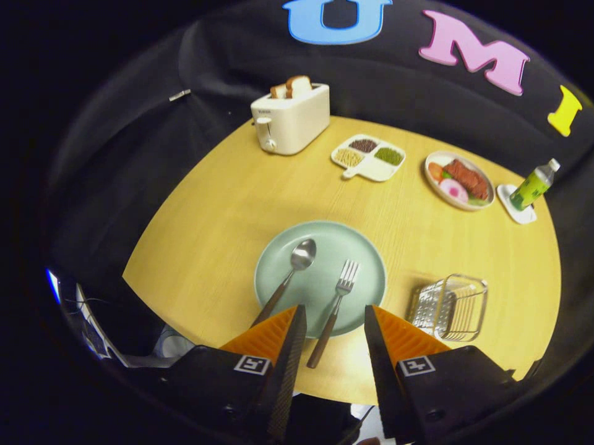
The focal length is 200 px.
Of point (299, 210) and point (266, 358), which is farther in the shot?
point (299, 210)

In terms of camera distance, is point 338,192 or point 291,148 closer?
point 338,192

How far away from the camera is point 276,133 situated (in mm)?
433

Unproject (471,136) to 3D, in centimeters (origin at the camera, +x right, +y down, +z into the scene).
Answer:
(55.5, -34.7, 40.8)

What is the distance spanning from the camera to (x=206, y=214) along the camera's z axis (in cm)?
44.3

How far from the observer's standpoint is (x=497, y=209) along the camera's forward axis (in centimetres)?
28.5

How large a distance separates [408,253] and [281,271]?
8.43 inches

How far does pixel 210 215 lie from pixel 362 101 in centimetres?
59.0

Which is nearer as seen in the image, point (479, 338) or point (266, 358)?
point (266, 358)

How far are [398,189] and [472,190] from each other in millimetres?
187

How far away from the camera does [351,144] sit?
471mm

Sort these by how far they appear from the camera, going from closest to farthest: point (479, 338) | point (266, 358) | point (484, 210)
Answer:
point (266, 358) → point (479, 338) → point (484, 210)

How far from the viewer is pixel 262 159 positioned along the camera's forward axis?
516mm

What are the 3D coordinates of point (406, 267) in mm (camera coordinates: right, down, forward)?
(175, 86, 280)

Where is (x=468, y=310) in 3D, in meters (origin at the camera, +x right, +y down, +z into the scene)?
(0.268, 0.171, 0.200)

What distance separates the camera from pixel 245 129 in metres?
0.657

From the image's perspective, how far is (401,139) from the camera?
1.548 ft

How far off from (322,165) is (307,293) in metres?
0.330

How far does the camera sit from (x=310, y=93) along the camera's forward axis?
388 millimetres

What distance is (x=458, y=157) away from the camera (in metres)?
0.364

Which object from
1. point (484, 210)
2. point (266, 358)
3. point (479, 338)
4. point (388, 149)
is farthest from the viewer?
point (388, 149)

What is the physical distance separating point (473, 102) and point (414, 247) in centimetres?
56.9

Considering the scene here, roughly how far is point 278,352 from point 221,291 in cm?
28.9
